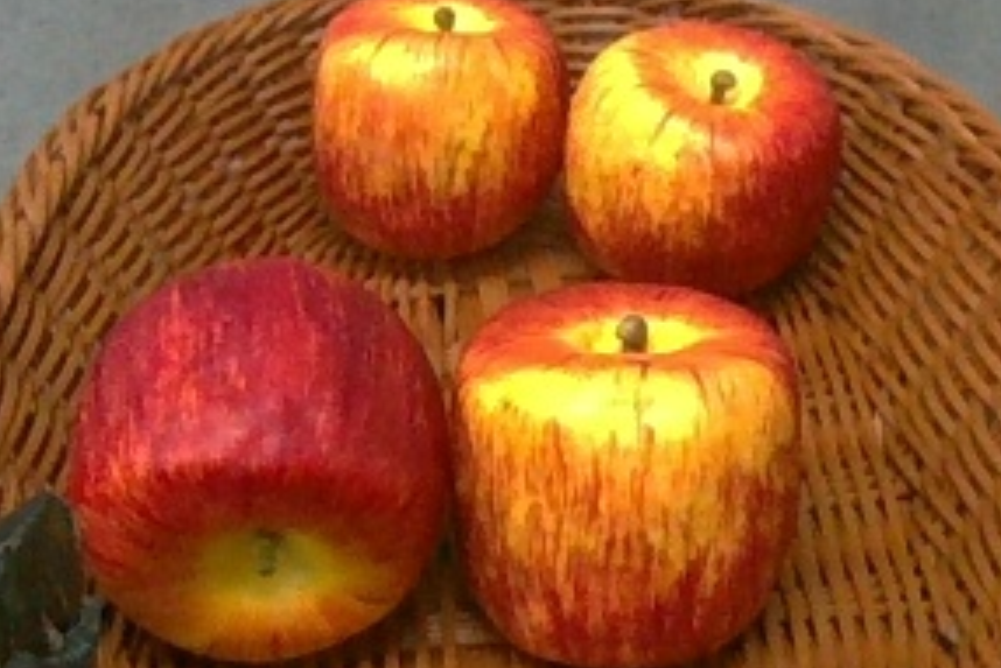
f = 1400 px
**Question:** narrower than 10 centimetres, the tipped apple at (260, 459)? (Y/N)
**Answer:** Y

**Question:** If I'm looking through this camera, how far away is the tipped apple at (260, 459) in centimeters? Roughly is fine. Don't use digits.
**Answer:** twenty-three centimetres

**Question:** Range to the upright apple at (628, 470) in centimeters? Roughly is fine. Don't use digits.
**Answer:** twenty-four centimetres

